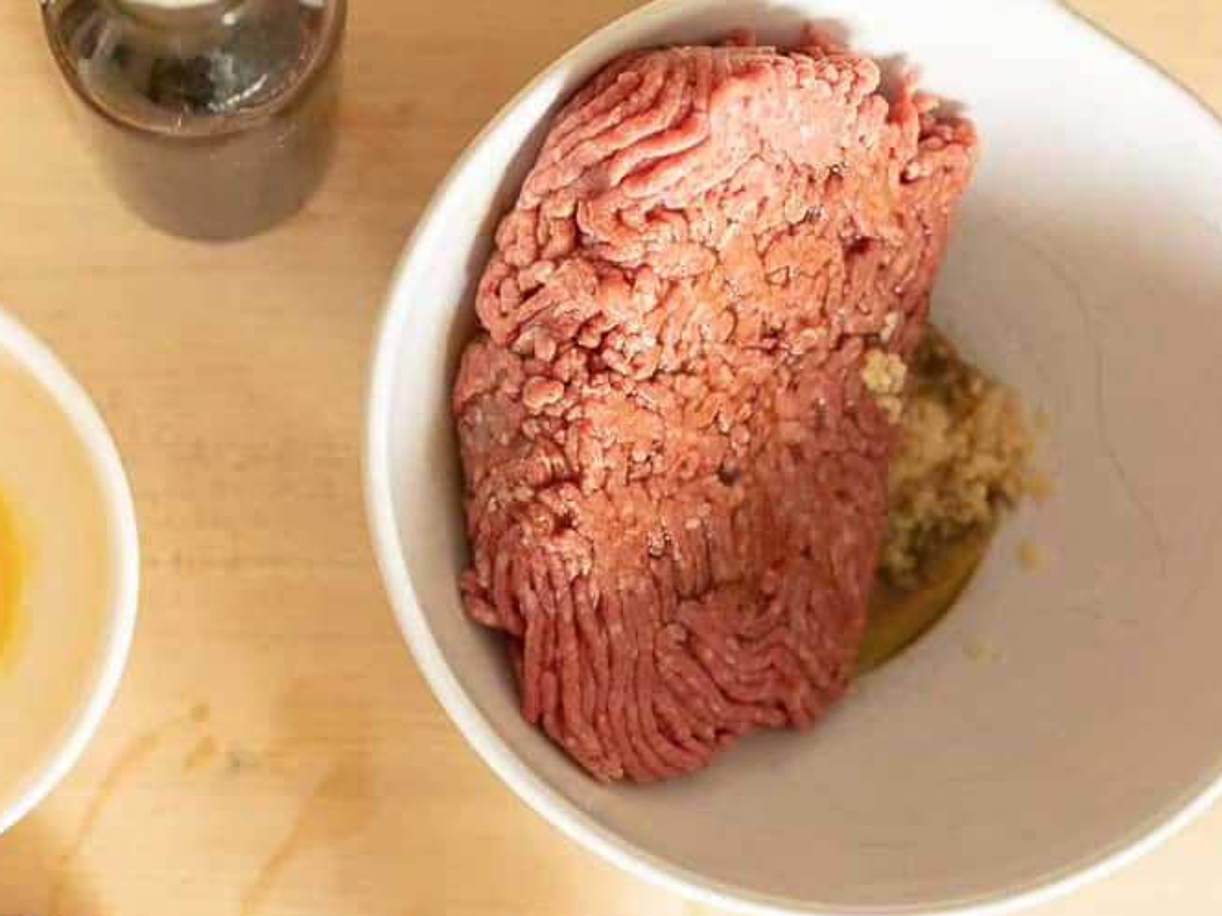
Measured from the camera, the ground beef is 55.6 centimetres away.
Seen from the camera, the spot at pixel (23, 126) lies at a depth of 62.0 centimetres.
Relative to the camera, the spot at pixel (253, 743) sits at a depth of 61.5 centimetres.
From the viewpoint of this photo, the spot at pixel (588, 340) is 54.7 centimetres away.
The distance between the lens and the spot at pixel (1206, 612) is 54.8 centimetres.
